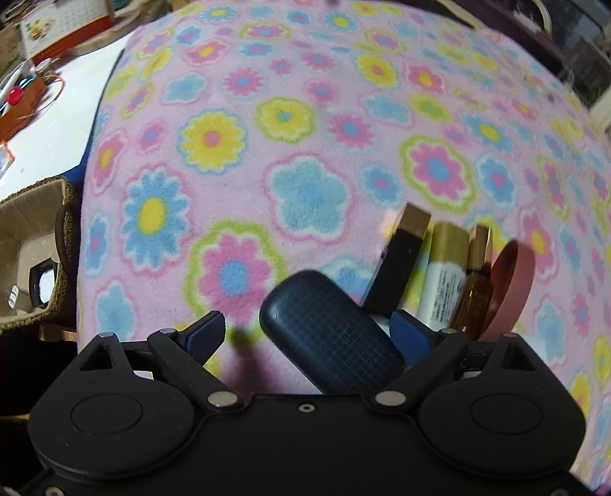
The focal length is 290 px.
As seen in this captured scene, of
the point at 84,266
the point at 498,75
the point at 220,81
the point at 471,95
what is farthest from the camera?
the point at 498,75

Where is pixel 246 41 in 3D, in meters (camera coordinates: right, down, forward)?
(-0.076, -0.254, 0.274)

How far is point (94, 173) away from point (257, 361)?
0.774 ft

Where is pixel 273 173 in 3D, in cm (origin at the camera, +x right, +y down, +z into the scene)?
(-2.6, -5.6, 20.2)

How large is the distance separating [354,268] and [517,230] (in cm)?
15.9

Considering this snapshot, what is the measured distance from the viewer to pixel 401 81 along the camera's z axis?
27.7 centimetres

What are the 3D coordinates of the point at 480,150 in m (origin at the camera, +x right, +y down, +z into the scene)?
(0.168, -0.097, 0.229)

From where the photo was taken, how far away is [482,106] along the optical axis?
0.898 feet

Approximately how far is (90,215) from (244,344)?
186 mm

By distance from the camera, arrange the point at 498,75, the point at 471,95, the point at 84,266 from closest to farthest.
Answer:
the point at 84,266 → the point at 471,95 → the point at 498,75

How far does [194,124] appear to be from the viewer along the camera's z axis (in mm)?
212

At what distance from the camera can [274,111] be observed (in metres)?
0.225

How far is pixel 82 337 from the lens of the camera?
16.9 centimetres

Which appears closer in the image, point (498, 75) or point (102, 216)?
point (102, 216)

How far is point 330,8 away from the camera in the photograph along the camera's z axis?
0.354 m

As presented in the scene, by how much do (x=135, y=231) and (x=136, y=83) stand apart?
0.215 meters

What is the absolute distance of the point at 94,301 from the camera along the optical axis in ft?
0.564

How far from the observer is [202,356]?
11.1 centimetres

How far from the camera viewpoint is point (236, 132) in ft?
0.697

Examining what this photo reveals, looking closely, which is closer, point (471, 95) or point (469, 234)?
point (469, 234)

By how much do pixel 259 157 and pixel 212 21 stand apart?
28.8cm

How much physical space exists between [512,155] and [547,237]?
93 millimetres

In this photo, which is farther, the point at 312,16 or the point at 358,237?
the point at 312,16
